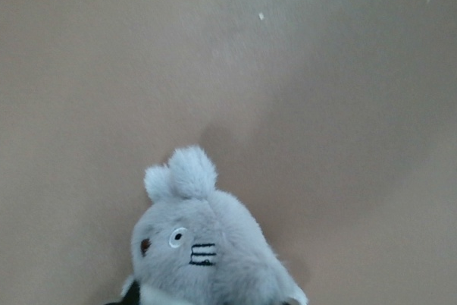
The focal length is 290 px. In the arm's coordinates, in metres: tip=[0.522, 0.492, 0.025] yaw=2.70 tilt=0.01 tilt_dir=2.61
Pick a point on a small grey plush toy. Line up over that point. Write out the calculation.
Small grey plush toy: pixel (204, 263)
Going straight down, the gripper lands at: (201, 280)
Offset right in the picture ~ 0.004 m
Offset up in the picture ~ 0.026 m
Picture right, in the arm's axes = (cos(yaw), sin(yaw)) = (cos(2.70), sin(2.70)) = (-0.904, 0.427)
Picture up, in the arm's axes = (-sin(yaw), cos(yaw)) = (-0.427, -0.904)
Move = offset right * picture right + offset up * picture up = 0.004 * (-0.904, 0.427) + 0.026 * (-0.427, -0.904) = (-0.015, -0.022) m
New position = tip + move = (0.522, 0.492) + (-0.015, -0.022) = (0.507, 0.470) m
Length of the move = sqrt((-0.015)**2 + (-0.022)**2) = 0.027 m
Lined up already (within 0.02 m)? 0.027 >= 0.02, so no
